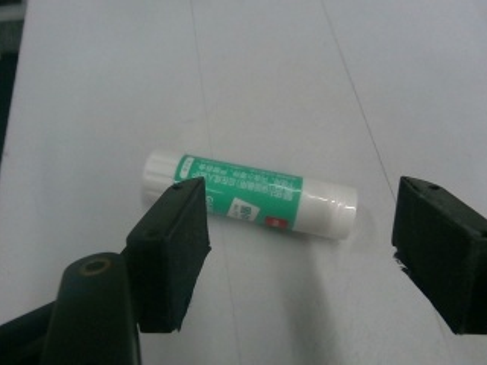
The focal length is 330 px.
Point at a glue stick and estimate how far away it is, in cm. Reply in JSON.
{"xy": [282, 201], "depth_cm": 14.5}
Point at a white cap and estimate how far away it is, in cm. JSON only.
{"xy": [162, 165], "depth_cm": 15.0}
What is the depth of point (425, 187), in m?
0.091
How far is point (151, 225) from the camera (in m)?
0.073
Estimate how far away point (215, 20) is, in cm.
22.4
